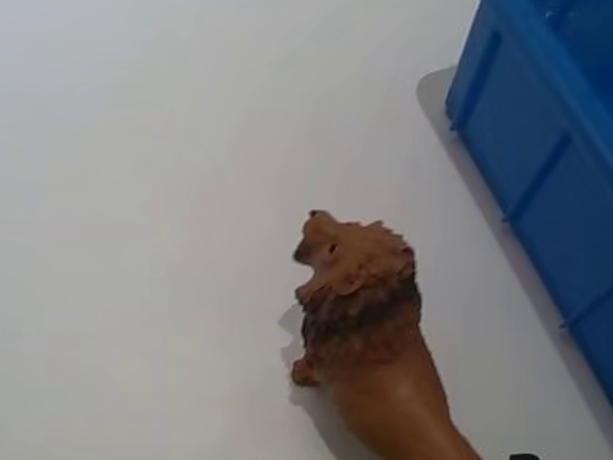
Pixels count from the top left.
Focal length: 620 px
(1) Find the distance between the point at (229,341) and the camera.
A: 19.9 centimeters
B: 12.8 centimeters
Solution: A
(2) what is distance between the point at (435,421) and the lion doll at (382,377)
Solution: 1.7 centimeters
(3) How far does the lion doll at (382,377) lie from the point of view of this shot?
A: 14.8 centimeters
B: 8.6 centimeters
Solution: A
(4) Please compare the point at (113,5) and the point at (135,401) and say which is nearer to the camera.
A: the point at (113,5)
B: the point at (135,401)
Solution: B
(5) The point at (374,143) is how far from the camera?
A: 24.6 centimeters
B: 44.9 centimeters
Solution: A
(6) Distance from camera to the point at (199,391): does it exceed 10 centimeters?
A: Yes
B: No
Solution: A
